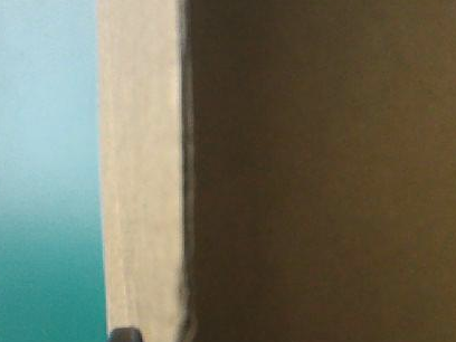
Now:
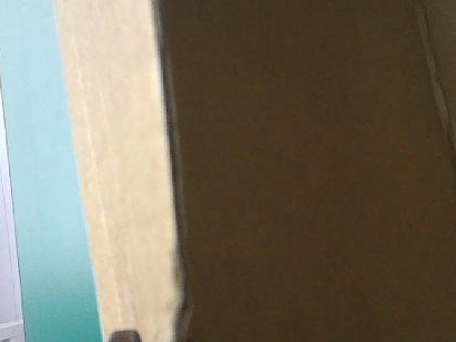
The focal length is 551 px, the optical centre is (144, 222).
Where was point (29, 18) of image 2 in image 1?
out of view
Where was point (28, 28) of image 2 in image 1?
out of view
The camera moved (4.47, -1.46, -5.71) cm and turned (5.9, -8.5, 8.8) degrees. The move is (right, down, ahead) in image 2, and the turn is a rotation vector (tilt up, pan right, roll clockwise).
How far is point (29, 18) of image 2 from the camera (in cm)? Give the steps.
Match in image 1: out of view, so can't triangulate
Estimated depth ≈ 55.6 cm
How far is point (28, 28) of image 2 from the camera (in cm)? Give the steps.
Match in image 1: out of view, so can't triangulate
Estimated depth ≈ 56.0 cm
